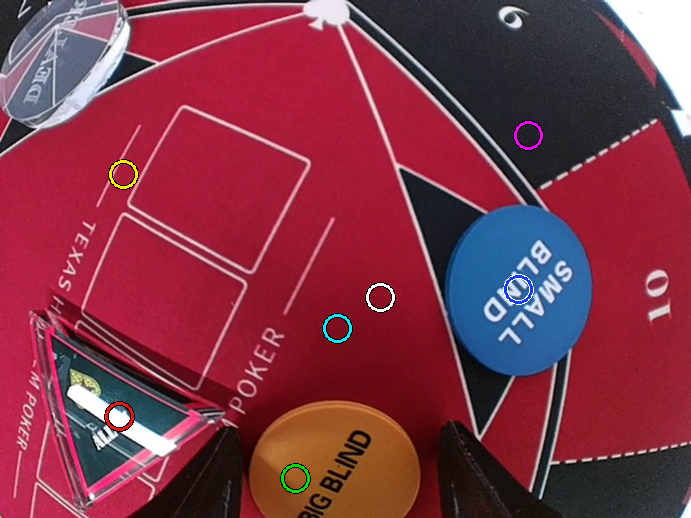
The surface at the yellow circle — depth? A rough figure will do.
Its depth is about 100 mm.

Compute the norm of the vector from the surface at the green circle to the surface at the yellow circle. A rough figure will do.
Approximately 102 mm.

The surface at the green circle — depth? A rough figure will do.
Approximately 89 mm.

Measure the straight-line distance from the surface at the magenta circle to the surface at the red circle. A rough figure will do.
approx 152 mm

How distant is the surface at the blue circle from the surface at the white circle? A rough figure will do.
Somewhere around 39 mm.

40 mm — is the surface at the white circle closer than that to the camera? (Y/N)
N

